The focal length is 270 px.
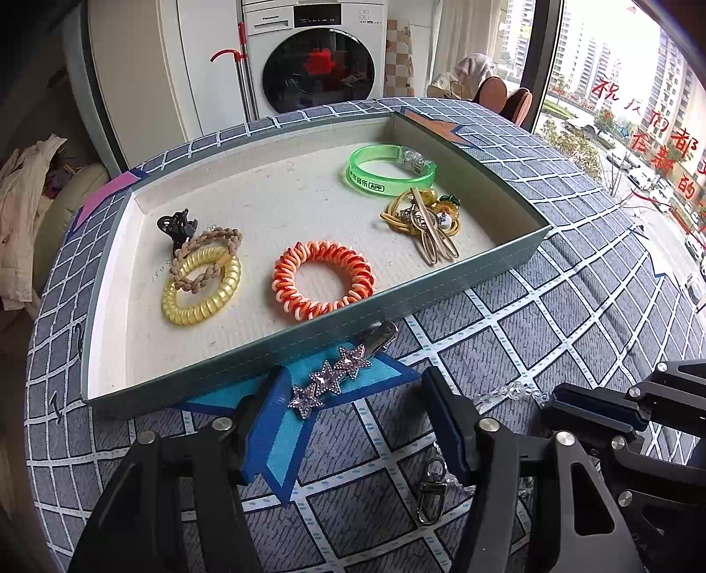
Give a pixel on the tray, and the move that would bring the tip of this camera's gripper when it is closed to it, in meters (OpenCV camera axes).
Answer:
(228, 176), offset (-0.124, -0.156, 0.092)

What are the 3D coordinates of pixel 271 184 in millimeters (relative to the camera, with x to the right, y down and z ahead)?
(-72, -100, 209)

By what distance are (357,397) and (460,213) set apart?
0.154 m

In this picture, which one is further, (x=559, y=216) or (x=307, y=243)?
(x=559, y=216)

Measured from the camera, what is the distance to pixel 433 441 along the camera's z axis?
108 millimetres

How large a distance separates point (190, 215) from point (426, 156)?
22.0 cm

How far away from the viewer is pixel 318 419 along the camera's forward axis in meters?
0.115

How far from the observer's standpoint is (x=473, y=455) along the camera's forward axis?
2.60 inches

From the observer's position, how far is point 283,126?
30.5 cm

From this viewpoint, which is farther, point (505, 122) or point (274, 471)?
point (505, 122)

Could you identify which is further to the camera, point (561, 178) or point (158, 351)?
point (561, 178)

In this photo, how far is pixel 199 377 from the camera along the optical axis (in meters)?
0.097

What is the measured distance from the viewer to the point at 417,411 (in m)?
0.116

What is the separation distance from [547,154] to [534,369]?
37.0 centimetres

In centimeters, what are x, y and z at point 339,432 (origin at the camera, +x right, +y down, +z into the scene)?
(-0.7, 5.8, 11.1)

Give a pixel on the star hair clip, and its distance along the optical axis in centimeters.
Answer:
(328, 380), 11.8 centimeters

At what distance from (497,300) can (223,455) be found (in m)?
0.158

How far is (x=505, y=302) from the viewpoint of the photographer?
0.149 metres

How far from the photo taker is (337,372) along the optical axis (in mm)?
119
